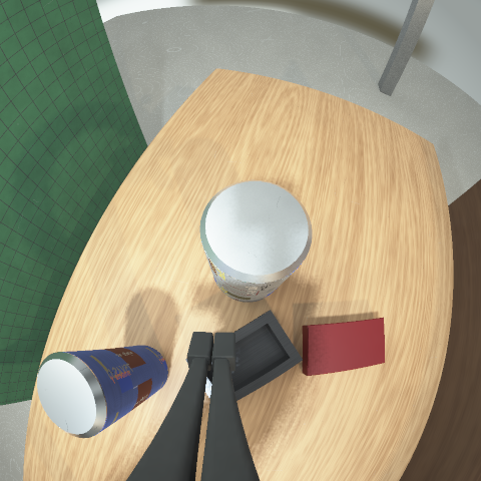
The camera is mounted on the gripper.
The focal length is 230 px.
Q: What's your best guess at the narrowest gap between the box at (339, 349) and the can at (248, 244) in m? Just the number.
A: 0.048
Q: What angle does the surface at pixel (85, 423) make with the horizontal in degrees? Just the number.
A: 0
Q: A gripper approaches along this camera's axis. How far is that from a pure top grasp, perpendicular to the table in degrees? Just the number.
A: 22
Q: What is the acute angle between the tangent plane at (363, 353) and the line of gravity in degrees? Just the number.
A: 90
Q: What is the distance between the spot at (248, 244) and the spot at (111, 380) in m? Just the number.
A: 0.116
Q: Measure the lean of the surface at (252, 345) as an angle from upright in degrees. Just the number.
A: 90
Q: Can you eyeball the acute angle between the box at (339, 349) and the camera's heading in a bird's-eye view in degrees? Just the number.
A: 86
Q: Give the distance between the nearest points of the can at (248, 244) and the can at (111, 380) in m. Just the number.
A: 0.092
